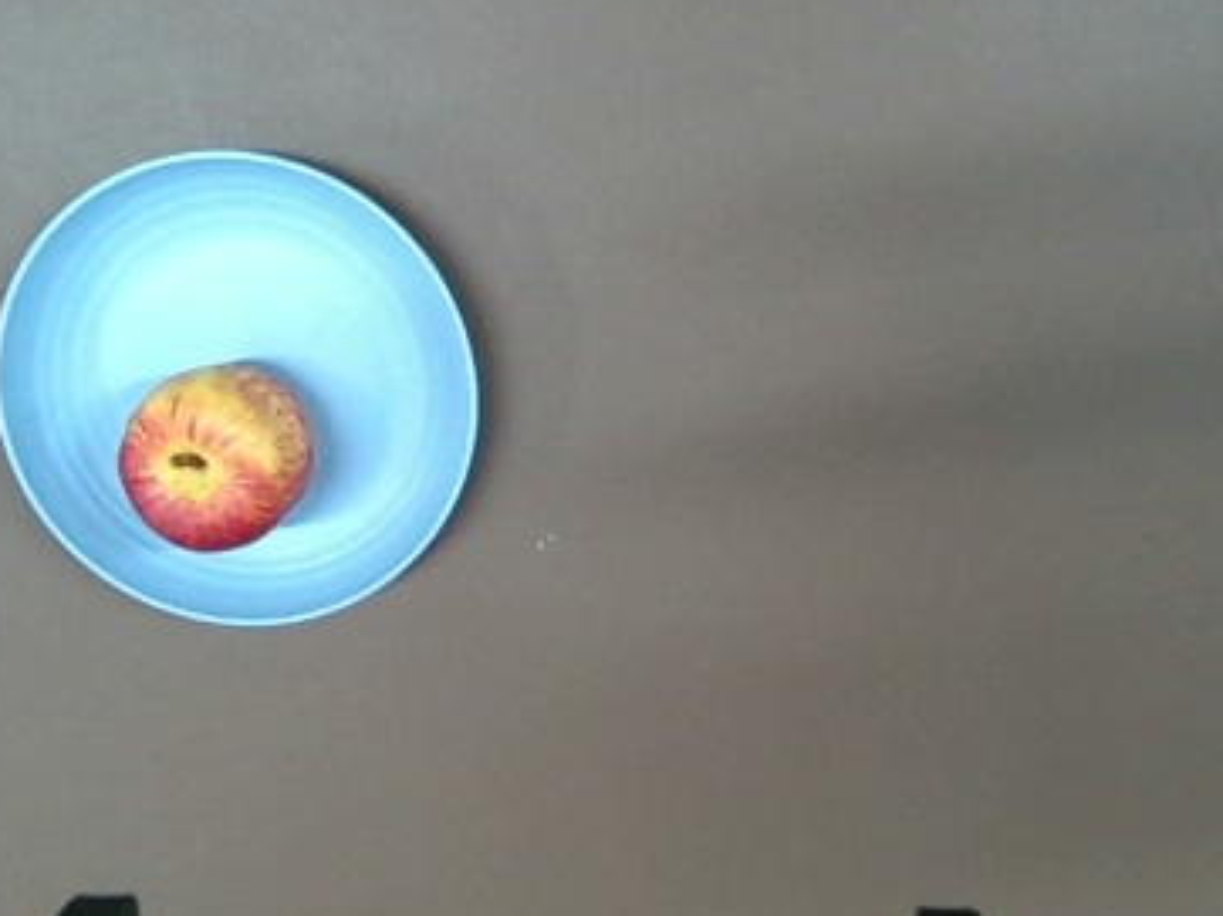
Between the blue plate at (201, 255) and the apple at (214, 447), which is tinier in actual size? apple
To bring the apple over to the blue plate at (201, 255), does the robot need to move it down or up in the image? up
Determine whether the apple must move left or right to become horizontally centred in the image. right
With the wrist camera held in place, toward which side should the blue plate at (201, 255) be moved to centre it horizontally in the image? right
